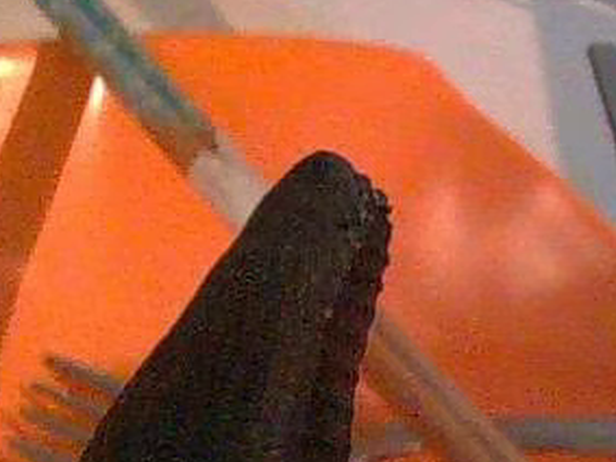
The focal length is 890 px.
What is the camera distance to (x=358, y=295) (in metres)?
0.090

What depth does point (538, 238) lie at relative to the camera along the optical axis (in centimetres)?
20.1

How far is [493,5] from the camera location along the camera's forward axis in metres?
0.398

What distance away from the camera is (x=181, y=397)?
0.069 meters

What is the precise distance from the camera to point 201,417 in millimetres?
67

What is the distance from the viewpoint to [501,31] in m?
0.387

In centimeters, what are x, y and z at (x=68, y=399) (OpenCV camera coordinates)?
(-4.0, 2.9, 16.4)

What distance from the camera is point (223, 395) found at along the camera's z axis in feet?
0.223

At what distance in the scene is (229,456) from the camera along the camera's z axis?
2.52 inches

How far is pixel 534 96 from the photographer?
360 mm
